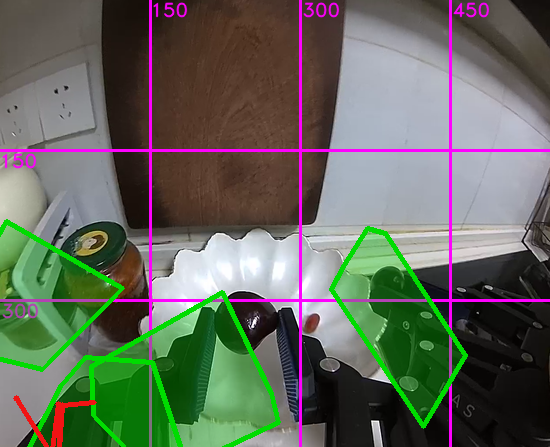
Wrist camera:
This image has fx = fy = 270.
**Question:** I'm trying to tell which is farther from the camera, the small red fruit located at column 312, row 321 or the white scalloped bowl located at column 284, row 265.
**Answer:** white scalloped bowl

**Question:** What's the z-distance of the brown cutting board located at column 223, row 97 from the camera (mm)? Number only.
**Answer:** 264

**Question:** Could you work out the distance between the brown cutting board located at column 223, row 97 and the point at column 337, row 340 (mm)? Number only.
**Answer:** 323

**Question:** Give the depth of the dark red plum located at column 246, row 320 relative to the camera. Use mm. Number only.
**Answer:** 105

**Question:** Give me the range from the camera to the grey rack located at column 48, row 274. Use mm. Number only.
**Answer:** 208

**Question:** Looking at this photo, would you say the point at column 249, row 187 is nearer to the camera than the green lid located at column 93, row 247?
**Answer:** no

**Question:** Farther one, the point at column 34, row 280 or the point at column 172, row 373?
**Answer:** point at column 34, row 280

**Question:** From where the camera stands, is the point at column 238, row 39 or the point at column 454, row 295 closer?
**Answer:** point at column 454, row 295

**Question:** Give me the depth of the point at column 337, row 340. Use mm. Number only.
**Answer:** 313

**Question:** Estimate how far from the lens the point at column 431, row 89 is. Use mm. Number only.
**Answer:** 320

